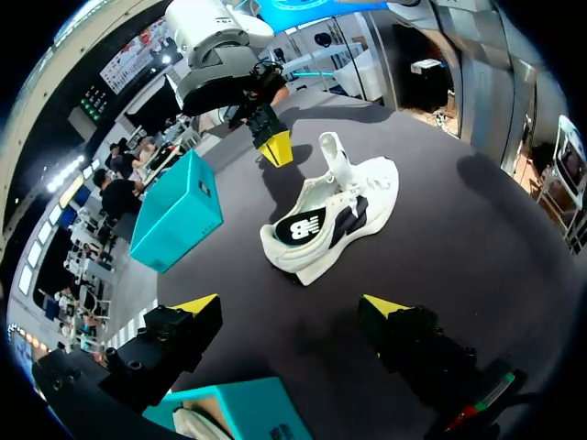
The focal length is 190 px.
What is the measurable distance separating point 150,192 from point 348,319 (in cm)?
86.4

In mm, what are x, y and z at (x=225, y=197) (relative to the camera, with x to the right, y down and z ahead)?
(-211, -86, 590)

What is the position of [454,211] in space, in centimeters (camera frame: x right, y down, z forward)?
(30.0, -2.5, 26.4)

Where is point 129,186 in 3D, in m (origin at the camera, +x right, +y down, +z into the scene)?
(-1.623, -0.383, 1.419)

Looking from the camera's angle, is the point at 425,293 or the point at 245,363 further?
the point at 245,363

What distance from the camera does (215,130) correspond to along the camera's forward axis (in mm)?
1151

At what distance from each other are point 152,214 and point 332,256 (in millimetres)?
725

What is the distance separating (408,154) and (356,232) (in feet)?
0.833

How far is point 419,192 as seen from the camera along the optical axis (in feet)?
1.042

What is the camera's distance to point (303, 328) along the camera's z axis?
28.3 cm

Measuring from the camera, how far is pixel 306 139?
57.6cm

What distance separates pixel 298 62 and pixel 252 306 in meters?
2.389

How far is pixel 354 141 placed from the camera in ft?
1.560

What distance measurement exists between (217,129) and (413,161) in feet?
3.974

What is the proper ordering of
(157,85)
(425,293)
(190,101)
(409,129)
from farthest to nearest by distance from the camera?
(157,85)
(409,129)
(425,293)
(190,101)

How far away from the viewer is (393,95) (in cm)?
143.9

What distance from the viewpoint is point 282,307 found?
319 millimetres

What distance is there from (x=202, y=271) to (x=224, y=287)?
0.102m

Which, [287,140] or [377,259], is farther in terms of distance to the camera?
[377,259]

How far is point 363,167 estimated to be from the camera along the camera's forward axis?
331mm

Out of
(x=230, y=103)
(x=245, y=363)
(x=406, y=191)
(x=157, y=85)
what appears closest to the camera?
(x=230, y=103)

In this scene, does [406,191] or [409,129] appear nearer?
[406,191]

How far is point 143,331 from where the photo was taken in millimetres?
49
